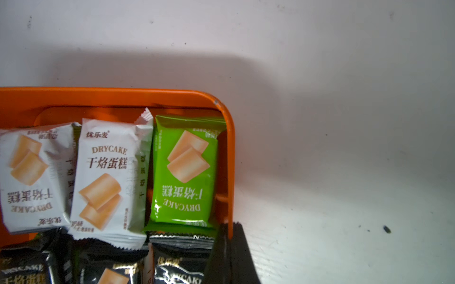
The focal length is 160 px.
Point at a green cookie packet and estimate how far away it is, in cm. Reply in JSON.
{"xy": [185, 143], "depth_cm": 9.6}
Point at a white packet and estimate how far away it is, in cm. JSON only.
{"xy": [108, 212], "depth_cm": 9.5}
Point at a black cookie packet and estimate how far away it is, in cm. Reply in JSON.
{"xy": [179, 263], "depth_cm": 9.8}
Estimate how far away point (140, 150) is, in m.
0.100
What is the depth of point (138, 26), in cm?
14.4
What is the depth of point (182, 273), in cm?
9.7
